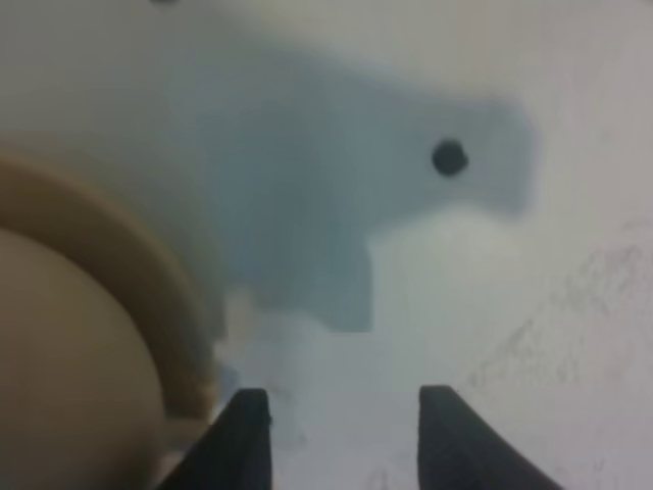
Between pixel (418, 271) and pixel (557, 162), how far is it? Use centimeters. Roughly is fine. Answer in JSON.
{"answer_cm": 4}
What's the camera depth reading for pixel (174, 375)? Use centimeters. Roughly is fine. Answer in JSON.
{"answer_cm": 16}
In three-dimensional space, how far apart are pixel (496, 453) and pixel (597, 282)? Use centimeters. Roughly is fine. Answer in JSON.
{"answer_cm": 8}
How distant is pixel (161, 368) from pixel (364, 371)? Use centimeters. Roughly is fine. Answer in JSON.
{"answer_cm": 5}
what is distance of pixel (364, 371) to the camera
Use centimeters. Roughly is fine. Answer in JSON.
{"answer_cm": 16}
